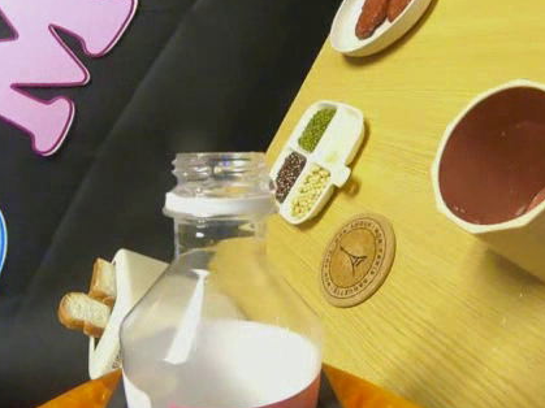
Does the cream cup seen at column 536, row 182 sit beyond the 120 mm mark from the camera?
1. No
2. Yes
2. Yes
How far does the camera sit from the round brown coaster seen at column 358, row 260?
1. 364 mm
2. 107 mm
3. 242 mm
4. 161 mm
1. 364 mm
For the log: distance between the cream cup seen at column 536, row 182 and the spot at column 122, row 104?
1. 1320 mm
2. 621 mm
2. 621 mm
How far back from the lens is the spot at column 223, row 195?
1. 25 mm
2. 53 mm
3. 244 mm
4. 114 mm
4. 114 mm
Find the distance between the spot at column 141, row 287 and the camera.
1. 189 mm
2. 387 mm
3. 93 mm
2. 387 mm
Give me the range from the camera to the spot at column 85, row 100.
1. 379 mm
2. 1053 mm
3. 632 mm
3. 632 mm
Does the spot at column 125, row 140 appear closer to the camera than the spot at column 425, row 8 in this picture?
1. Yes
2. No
2. No
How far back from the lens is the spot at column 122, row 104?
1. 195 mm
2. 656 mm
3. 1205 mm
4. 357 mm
2. 656 mm
